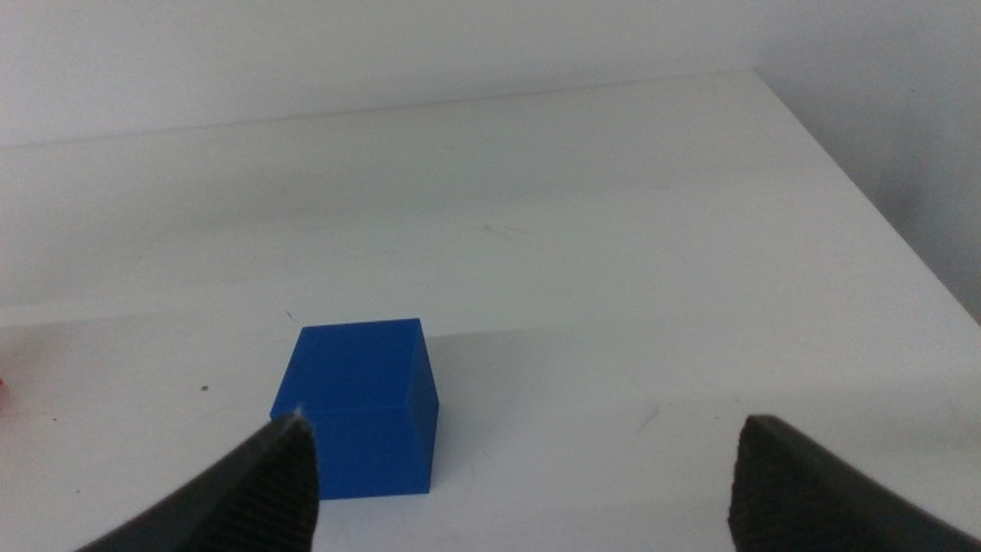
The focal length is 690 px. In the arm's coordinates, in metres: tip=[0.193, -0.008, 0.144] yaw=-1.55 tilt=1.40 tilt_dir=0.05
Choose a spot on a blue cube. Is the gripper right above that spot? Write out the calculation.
Blue cube: at (357, 407)
Spot straight below the gripper: below the picture
Offset right in the picture ≈ -0.064 m
Offset up in the picture ≈ 0.104 m
Picture right, in the arm's axes = (cos(yaw), sin(yaw)) = (cos(-1.55), sin(-1.55)) = (0.021, -1.000)
Picture up, in the arm's axes = (-sin(yaw), cos(yaw)) = (1.000, 0.021)
Move = offset right * picture right + offset up * picture up = -0.064 * (0.021, -1.000) + 0.104 * (1.000, 0.021) = (0.103, 0.066) m
New position = tip + move = (0.193, -0.008) + (0.103, 0.066) = (0.296, 0.058) m
Distance to move = sqrt(0.103^2 + 0.066^2) = 0.122 m
Lined up (within 0.02 m)? 0.122 >= 0.02, so no
